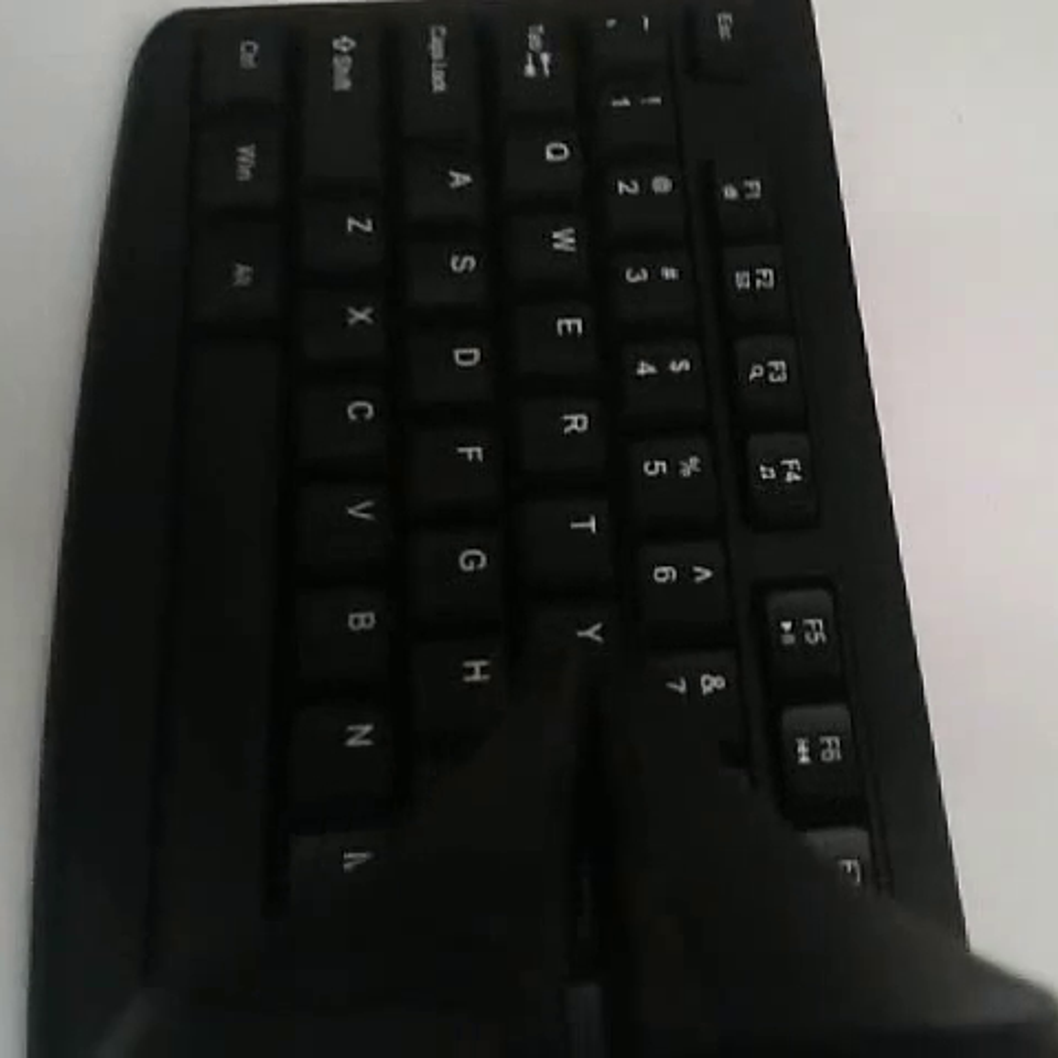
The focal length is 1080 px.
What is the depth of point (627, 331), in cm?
19.8
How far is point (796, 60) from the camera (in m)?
0.220
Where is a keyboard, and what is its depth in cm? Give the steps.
Position in the image: (477, 380)
Endpoints: (64, 542), (876, 427)
Size in the image = sqrt((876 - 64)^2 + (542 - 427)^2) = 820 px
Real size ≈ 14.3 cm
Distance = focal length * real size / size in the image = 1080 * 14.3 / 820 = 18.8 cm
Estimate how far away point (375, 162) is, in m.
0.207
